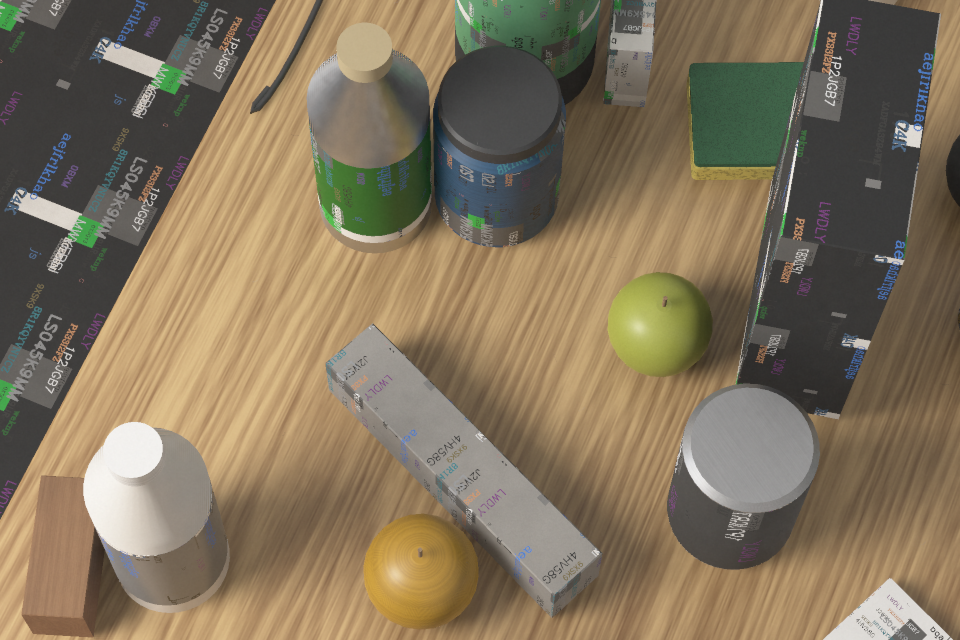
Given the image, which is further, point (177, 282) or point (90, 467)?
point (177, 282)

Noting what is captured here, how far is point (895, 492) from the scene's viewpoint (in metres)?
1.366

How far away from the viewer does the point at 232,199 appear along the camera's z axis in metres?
1.437

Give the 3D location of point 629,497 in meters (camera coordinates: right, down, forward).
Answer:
(0.087, 0.103, 1.363)

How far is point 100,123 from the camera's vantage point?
2.380 meters

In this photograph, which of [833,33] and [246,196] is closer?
[833,33]

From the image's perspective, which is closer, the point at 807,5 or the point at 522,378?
the point at 522,378

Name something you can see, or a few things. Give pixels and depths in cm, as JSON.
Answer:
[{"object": "bottle", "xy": [371, 142], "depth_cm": 129.9}, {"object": "block", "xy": [63, 562], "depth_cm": 130.3}]

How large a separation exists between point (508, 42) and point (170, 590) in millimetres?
375

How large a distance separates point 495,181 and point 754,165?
0.181m

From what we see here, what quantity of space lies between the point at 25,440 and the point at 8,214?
24.3 centimetres

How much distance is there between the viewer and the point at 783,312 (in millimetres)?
1263

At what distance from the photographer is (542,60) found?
1399 mm

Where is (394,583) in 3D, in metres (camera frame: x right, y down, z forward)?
(-0.047, 0.144, 1.285)

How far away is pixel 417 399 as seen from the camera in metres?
1.339

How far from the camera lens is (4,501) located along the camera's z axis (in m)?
2.219

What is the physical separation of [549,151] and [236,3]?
1164 mm

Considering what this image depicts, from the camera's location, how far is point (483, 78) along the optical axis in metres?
1.332
